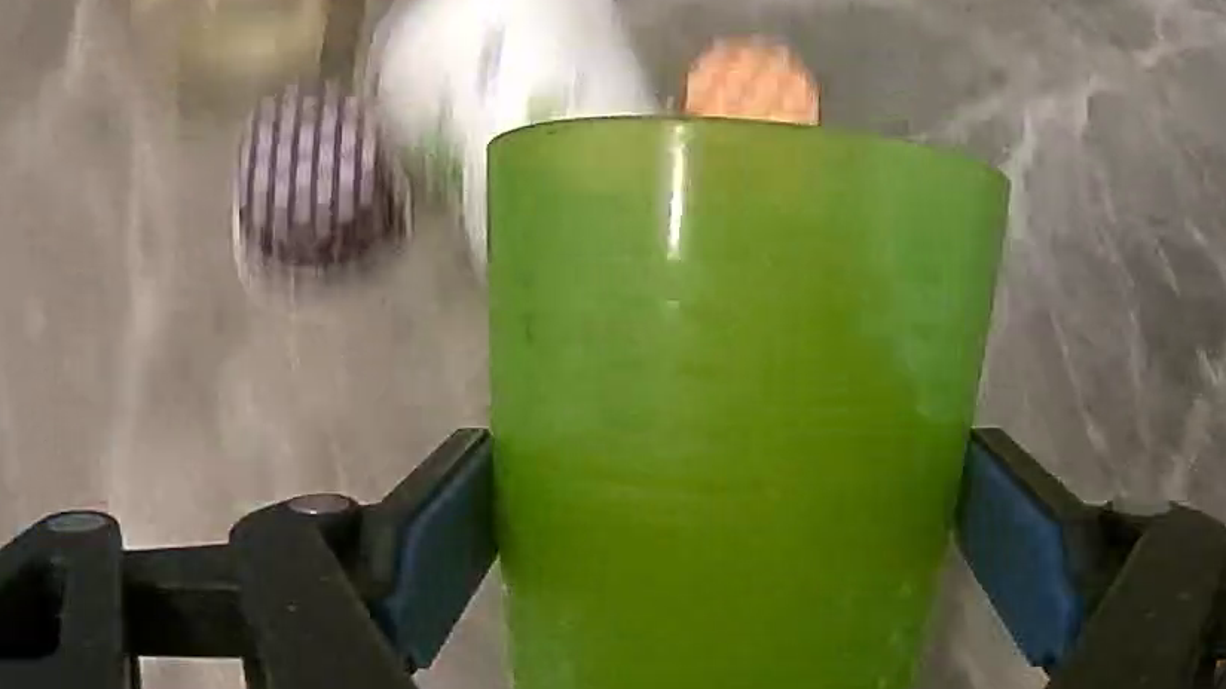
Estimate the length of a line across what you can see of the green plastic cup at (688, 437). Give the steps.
True size ≈ 5.9 cm
Endpoints: (494, 433), (963, 444)
Size in pixels = √((963 - 494)² + (444 - 433)²) = 469 px
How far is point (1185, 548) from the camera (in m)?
0.092
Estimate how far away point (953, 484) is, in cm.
13.8
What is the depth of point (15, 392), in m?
0.245
